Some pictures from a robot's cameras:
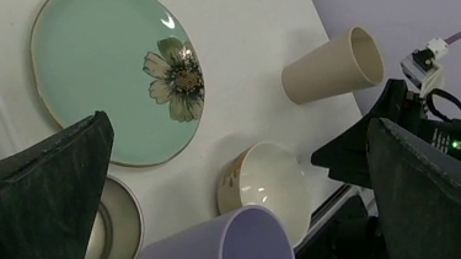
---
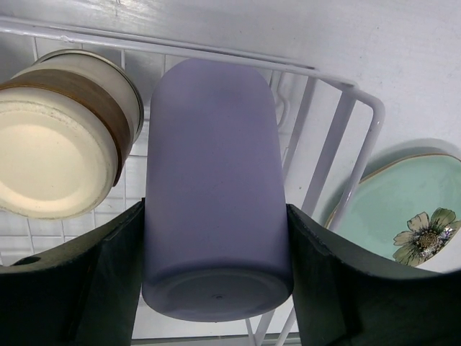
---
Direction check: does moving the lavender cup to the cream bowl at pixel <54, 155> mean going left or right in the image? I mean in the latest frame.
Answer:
left
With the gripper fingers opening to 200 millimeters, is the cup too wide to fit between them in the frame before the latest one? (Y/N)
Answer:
N
